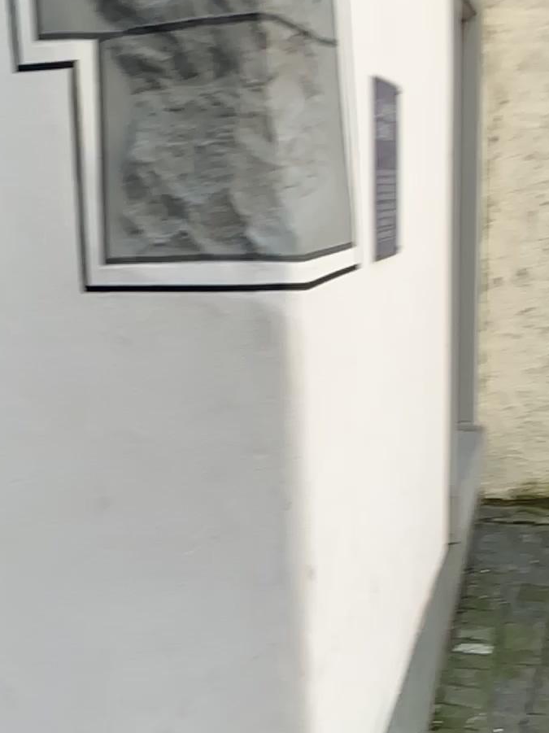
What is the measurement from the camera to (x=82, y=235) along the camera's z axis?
1671 mm

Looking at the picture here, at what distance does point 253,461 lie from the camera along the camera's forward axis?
64.7 inches

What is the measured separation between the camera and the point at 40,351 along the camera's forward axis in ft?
5.63

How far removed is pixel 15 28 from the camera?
1660mm

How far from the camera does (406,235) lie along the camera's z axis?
7.74ft

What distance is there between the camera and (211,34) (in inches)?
63.0

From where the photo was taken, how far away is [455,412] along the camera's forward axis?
3947mm

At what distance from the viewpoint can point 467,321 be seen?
4.18 meters

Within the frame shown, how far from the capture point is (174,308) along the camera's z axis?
5.41 feet

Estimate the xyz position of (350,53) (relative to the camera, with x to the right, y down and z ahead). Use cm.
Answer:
(11, -45, 196)

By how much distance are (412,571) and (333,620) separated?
66cm

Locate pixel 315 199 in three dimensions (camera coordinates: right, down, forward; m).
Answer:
(0.05, -0.22, 1.77)

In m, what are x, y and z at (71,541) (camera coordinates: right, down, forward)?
(-0.28, 0.24, 1.74)
